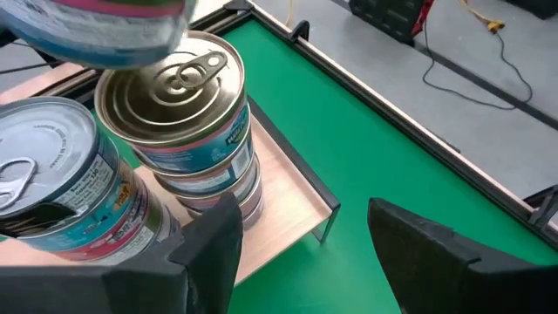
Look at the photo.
If the image were cropped to keep only x >= width / 2, would the silver lid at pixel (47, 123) be cut out? yes
Poking the silver lid so it moves toward the image's vertical centre line: right or left side? left
